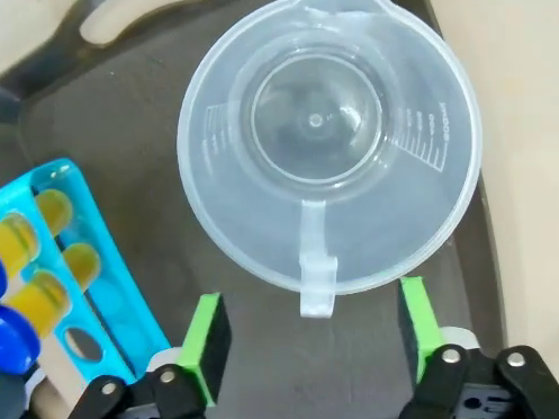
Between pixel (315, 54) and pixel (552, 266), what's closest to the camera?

Pixel (315, 54)

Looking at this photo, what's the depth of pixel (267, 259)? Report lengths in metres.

0.14 m

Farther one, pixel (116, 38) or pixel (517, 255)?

Pixel (517, 255)

